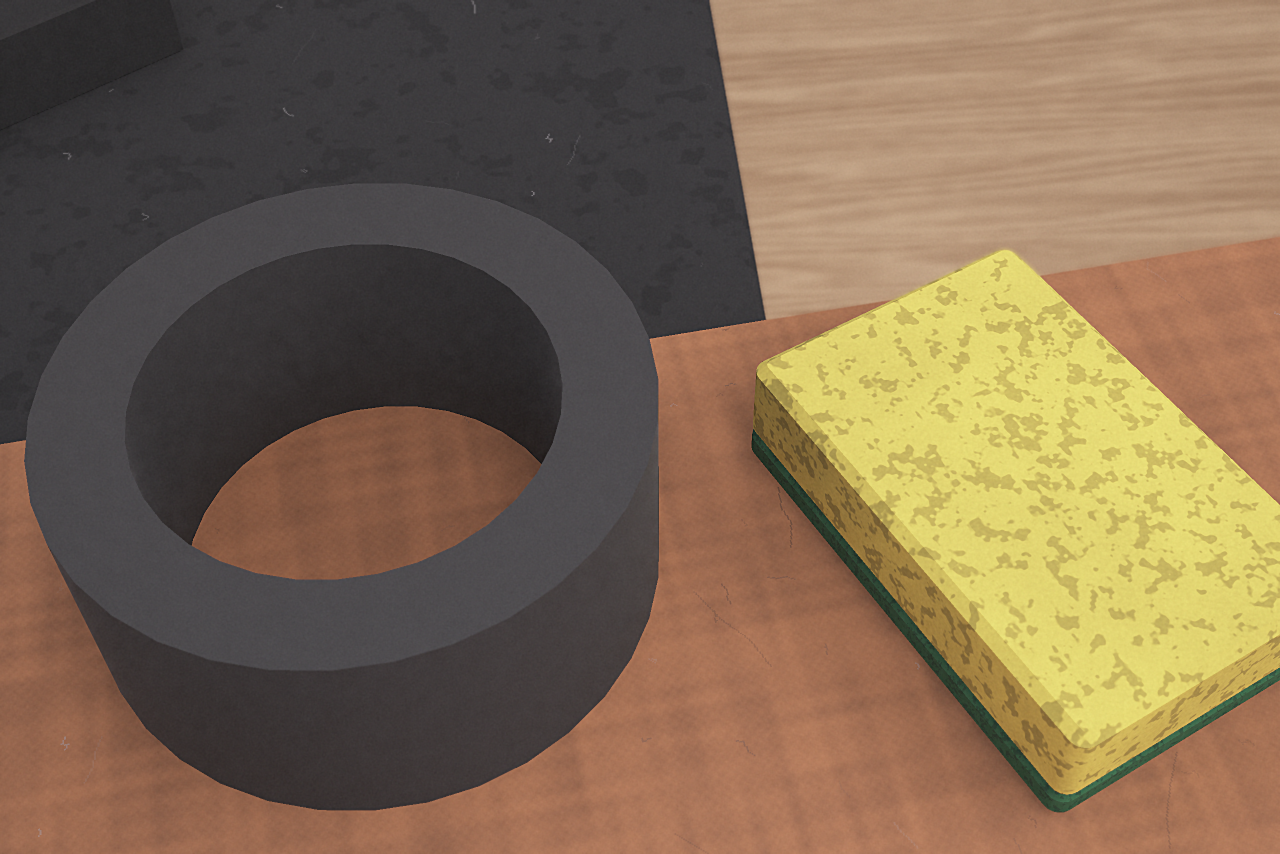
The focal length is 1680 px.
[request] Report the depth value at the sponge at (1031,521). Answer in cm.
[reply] around 30.2 cm
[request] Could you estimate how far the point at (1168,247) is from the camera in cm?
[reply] around 169.6 cm
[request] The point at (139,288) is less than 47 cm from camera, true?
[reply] yes
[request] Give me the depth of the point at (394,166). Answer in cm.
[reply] around 40.6 cm
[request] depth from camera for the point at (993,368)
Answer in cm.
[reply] around 32.5 cm
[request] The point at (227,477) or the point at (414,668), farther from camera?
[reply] the point at (227,477)
